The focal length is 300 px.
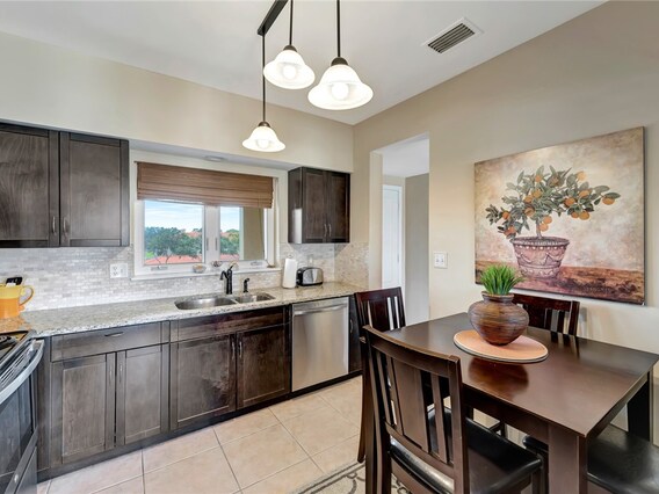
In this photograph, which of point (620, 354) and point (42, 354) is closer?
point (620, 354)

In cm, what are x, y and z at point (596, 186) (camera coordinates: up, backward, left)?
(34, -169, -150)

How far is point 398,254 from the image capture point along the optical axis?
16.2 ft

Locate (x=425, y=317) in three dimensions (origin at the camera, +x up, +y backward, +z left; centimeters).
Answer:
(-111, -480, -152)

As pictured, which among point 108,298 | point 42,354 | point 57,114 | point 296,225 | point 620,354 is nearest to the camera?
point 620,354

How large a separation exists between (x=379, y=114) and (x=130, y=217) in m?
2.53

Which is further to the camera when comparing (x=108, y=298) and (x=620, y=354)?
(x=108, y=298)

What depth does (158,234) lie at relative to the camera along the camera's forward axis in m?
2.76

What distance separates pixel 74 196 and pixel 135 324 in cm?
100

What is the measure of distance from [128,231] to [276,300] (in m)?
1.25

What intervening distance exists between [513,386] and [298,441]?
1.65 meters

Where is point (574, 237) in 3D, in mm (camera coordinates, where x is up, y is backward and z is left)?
(58, -1779, -1448)

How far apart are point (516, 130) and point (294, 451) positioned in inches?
105

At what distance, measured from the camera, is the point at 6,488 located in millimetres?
1249

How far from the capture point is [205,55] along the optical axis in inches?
85.2

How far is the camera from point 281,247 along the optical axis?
3.37 meters

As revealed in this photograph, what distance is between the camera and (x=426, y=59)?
7.24ft

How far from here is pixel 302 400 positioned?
8.89ft

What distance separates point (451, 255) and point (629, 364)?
1.31 meters

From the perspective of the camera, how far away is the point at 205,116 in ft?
8.51

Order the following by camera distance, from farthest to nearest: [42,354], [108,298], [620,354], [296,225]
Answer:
[296,225] > [108,298] > [42,354] > [620,354]

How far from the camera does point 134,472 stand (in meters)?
1.89

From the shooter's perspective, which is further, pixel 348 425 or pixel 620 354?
pixel 348 425
